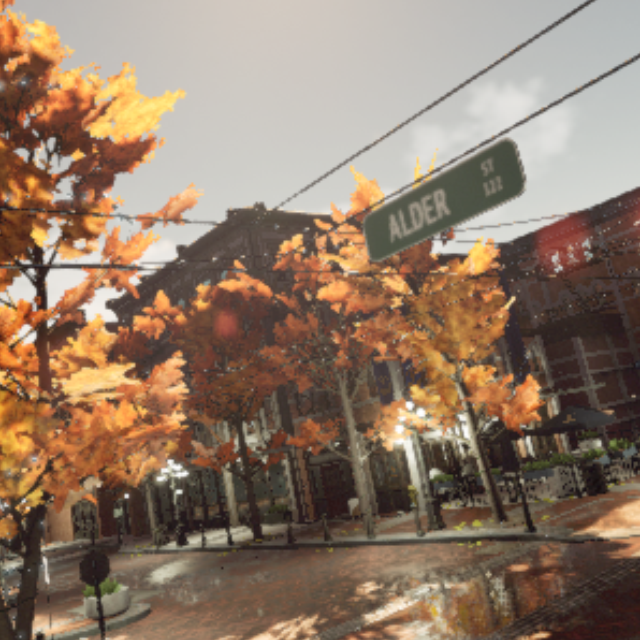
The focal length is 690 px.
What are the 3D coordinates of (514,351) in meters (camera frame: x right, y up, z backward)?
(8.50, -1.32, -30.04)

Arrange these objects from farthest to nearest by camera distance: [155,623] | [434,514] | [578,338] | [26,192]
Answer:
[578,338]
[434,514]
[155,623]
[26,192]

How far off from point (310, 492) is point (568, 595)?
19674 mm

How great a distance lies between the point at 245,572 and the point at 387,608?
853cm

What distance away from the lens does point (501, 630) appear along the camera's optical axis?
9962 millimetres

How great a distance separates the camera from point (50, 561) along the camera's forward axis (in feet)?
123

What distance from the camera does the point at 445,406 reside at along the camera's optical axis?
770 inches

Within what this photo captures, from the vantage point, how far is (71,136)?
10.3m

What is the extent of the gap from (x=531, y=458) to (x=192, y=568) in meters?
13.4

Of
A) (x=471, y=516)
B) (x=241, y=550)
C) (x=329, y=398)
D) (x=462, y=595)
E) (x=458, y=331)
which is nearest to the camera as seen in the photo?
(x=462, y=595)

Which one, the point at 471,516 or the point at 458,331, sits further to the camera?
the point at 471,516

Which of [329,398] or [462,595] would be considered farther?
[329,398]

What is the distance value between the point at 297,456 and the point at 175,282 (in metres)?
13.2

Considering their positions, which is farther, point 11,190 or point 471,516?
point 471,516

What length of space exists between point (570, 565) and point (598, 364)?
2255 centimetres

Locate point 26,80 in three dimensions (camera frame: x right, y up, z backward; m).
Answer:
(-4.46, 3.66, -10.39)

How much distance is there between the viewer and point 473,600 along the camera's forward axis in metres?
11.9

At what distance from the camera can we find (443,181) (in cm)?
575

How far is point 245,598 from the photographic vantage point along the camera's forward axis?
16.2 m

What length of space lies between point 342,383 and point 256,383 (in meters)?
2.96

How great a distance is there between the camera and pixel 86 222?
10177 millimetres

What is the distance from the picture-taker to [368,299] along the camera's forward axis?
62.8 feet

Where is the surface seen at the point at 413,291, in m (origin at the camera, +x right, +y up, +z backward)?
(2.65, 0.85, -19.38)
